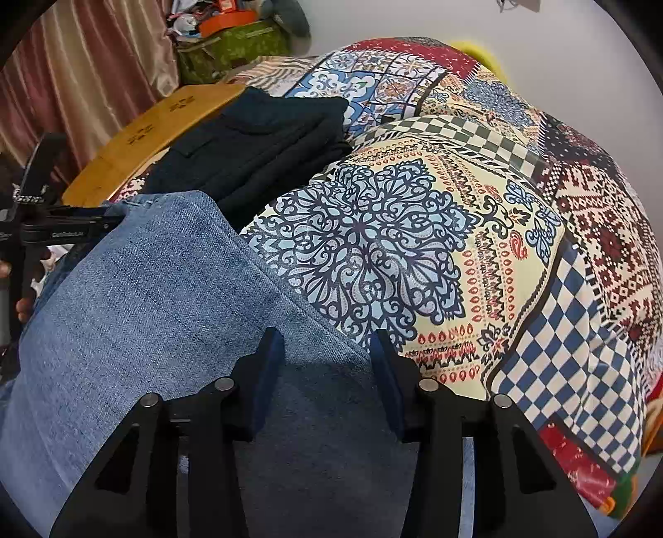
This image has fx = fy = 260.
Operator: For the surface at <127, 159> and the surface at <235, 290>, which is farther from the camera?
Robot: Depth comparison of the surface at <127, 159> and the surface at <235, 290>: the farther is the surface at <127, 159>.
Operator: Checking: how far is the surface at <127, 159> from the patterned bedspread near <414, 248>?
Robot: The real-world distance between the surface at <127, 159> and the patterned bedspread near <414, 248> is approximately 576 mm.
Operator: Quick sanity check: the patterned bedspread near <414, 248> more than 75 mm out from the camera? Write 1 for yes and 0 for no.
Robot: 1
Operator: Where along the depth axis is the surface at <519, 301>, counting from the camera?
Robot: The camera sees the surface at <519, 301> at a depth of 117 mm.
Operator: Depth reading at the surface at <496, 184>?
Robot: Looking through the camera, the surface at <496, 184> is about 139 mm away.
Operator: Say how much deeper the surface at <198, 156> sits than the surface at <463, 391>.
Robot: The front-to-back separation from the surface at <463, 391> back to the surface at <198, 156> is 137 mm.
